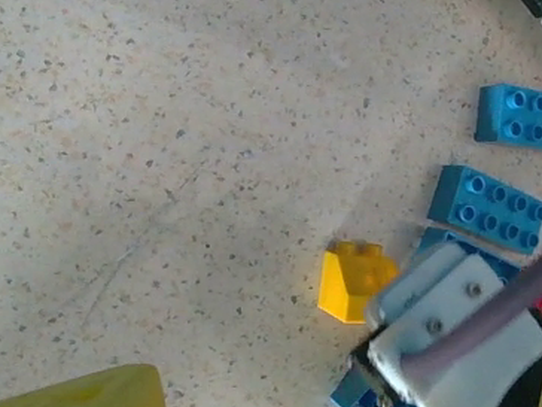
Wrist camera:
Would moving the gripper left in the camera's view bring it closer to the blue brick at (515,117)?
no
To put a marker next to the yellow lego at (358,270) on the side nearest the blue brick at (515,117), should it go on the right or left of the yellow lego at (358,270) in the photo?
right
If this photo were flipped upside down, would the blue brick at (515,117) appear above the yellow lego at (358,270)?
no
